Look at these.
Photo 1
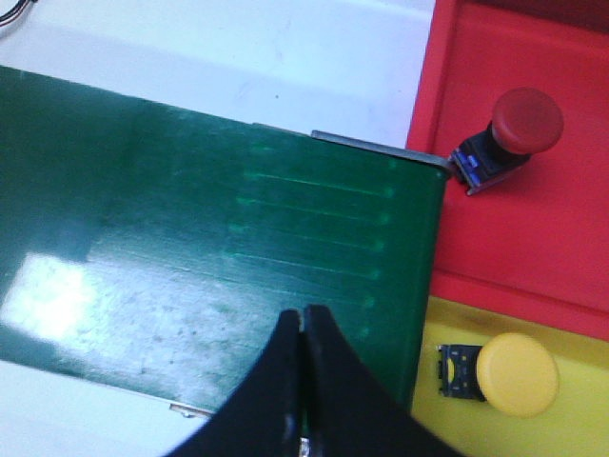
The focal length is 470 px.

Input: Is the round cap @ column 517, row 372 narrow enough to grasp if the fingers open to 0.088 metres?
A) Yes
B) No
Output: A
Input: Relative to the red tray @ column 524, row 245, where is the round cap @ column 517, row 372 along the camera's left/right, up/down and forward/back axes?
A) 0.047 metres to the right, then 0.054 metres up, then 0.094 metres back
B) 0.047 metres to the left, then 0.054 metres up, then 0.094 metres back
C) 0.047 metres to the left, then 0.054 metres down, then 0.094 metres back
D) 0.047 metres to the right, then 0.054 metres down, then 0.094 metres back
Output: C
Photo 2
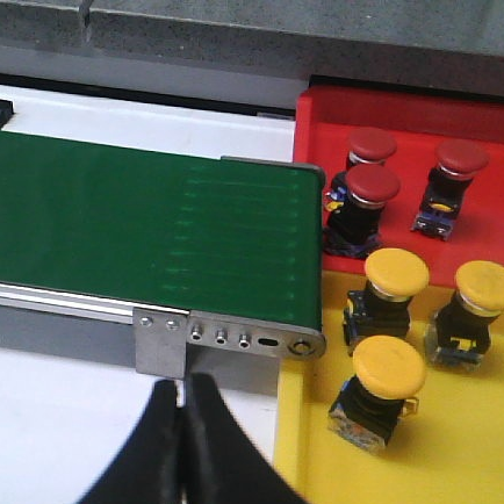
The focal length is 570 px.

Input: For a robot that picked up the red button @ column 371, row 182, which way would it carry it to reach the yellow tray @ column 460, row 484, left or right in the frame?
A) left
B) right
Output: B
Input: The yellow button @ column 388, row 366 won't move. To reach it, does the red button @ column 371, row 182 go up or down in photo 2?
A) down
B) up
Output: A
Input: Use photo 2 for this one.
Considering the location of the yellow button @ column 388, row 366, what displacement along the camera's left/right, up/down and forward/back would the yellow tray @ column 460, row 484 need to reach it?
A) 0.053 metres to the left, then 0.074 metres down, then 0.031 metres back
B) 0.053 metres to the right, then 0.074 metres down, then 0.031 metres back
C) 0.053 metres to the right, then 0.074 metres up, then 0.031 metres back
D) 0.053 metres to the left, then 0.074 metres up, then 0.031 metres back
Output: D
